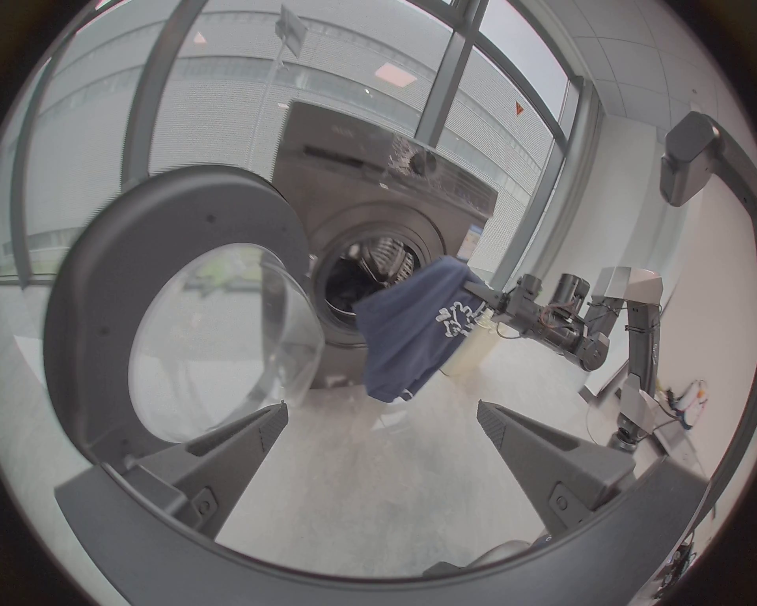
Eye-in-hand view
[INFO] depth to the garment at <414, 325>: 0.356 meters
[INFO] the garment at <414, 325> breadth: 0.244 meters
